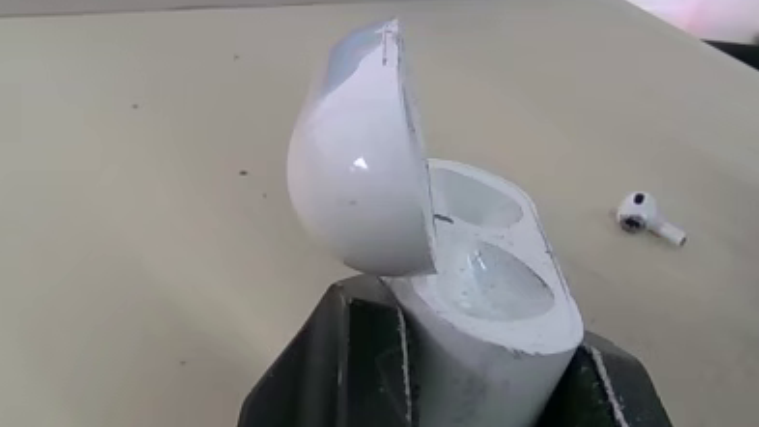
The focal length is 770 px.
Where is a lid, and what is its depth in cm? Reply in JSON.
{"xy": [358, 172], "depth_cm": 6.3}
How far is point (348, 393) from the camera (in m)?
0.066
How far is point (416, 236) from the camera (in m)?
0.068
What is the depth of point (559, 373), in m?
0.076
